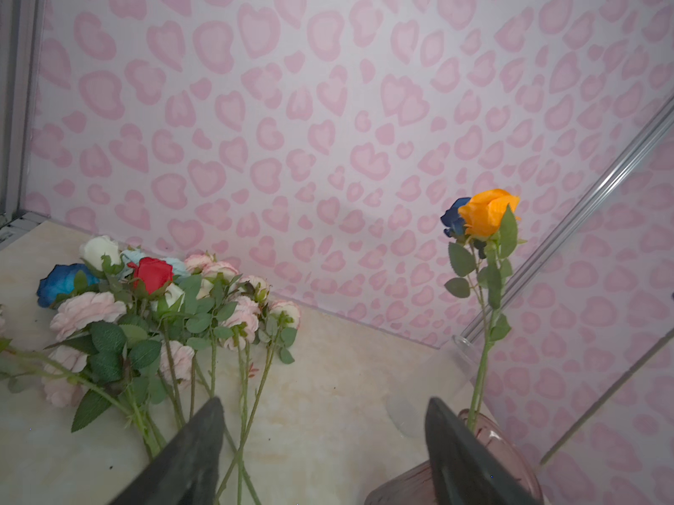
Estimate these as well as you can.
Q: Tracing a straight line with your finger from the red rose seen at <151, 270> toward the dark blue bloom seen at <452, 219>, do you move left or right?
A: Right.
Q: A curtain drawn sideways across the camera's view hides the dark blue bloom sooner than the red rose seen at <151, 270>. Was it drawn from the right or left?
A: Right.
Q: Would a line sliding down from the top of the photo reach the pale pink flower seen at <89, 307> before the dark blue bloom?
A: No.
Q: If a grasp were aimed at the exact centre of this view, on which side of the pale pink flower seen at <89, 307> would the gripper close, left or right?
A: Right.
